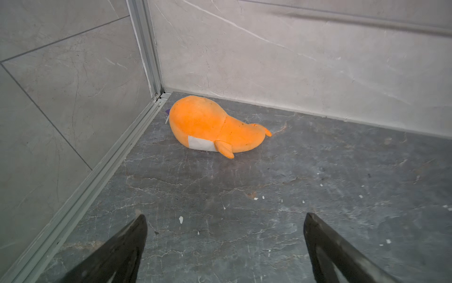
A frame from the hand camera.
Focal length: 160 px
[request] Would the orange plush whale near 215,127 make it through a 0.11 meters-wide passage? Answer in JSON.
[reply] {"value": true}
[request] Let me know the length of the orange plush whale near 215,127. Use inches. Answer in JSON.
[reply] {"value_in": 7.0}
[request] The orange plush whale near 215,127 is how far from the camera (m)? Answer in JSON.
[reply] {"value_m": 0.297}
